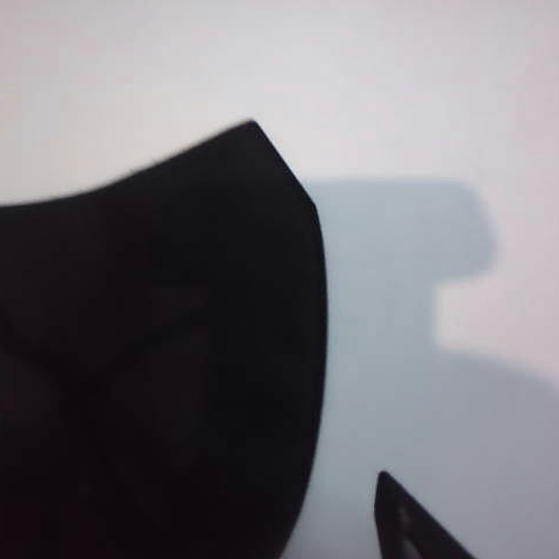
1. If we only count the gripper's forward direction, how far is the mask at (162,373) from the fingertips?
The mask at (162,373): 40 mm.
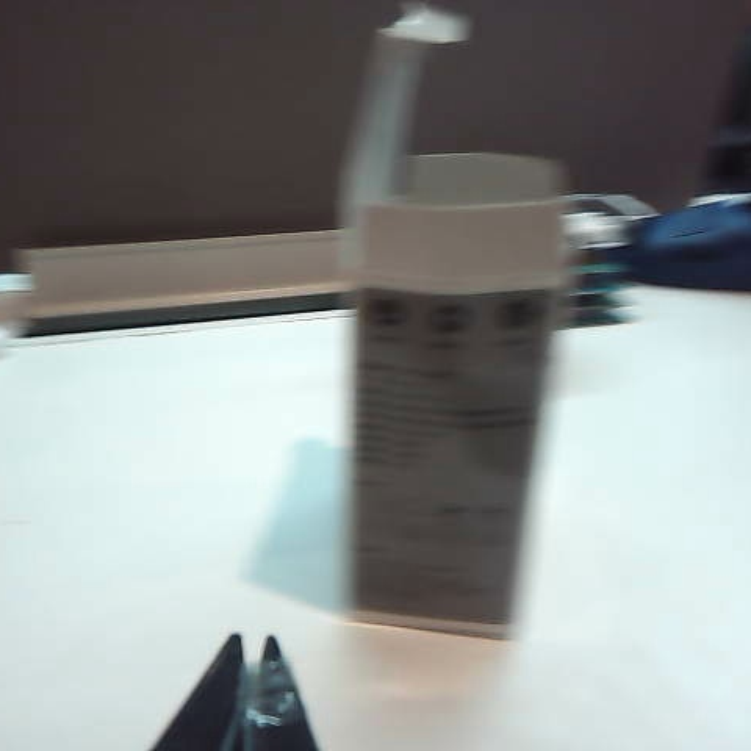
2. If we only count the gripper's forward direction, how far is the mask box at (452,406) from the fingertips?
The mask box at (452,406): 164 mm.
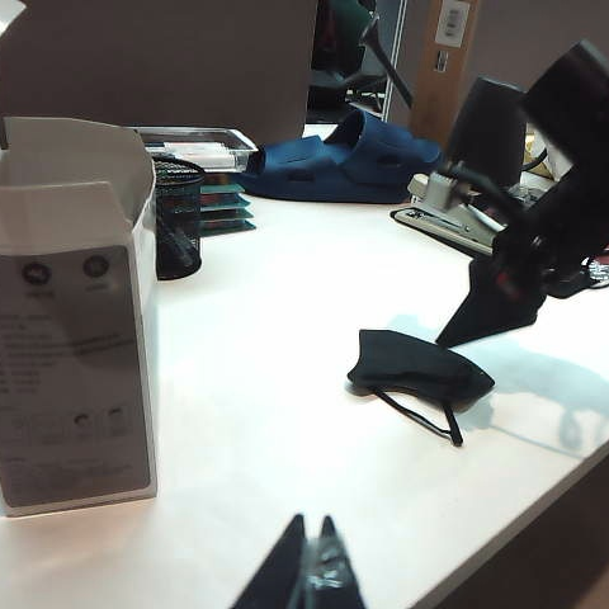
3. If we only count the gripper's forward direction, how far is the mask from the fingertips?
The mask: 337 mm.
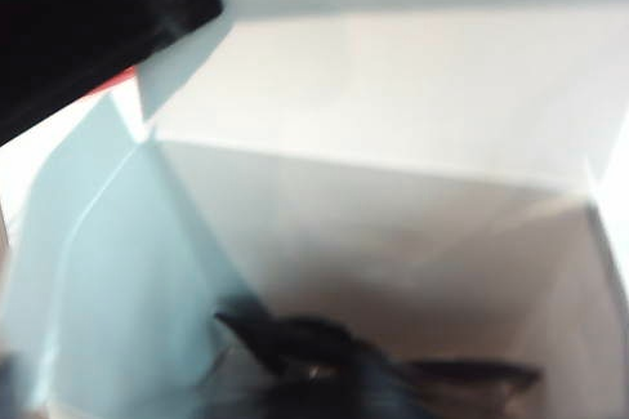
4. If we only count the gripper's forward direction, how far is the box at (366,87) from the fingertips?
The box at (366,87): 68 mm.
